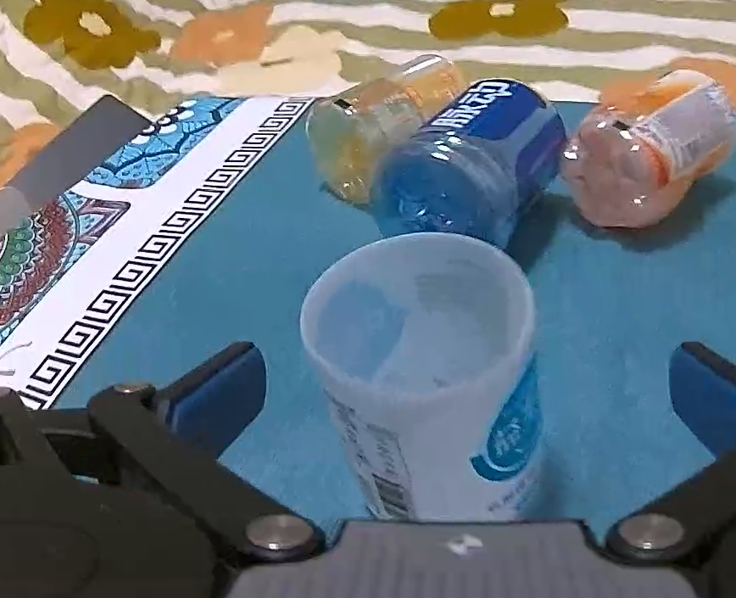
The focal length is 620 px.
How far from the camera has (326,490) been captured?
211mm

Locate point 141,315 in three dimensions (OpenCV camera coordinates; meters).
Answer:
(-0.112, 0.011, 0.300)

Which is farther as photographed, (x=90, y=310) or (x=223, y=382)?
(x=90, y=310)

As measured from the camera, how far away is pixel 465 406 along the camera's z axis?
0.14 meters

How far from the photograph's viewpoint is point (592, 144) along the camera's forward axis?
262 millimetres

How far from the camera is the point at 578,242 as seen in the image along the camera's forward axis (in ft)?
0.94

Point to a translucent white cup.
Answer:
[429,382]

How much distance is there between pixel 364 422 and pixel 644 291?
0.16m

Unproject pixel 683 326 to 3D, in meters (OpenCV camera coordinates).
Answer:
(0.126, 0.014, 0.233)

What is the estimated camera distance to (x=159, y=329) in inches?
11.43

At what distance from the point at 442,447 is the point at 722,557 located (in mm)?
102

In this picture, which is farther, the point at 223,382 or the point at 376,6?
the point at 376,6

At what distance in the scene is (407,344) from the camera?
0.19 metres

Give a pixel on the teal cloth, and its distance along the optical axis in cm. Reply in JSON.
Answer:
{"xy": [624, 339], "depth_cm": 23.6}

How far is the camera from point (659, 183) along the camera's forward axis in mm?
247

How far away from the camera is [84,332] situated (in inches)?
11.69

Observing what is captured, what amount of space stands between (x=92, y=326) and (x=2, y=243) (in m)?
0.12

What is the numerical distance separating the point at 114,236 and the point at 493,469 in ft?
0.94

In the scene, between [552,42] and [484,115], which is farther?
[552,42]
